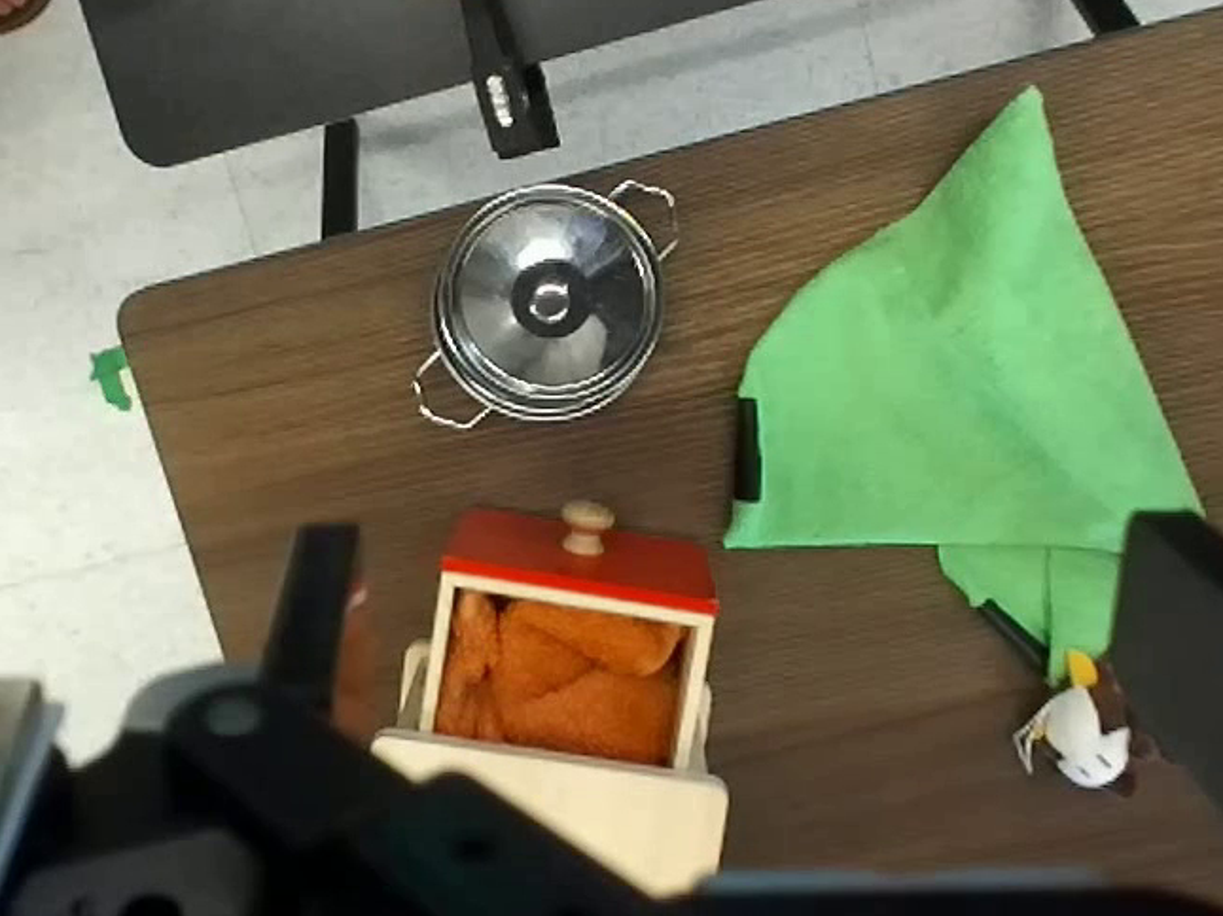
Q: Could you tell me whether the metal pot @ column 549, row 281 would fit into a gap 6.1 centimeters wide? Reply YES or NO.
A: NO.
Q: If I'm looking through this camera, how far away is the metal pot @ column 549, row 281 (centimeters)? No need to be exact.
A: 62 centimeters.
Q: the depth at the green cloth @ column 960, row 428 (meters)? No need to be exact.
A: 0.60 meters.
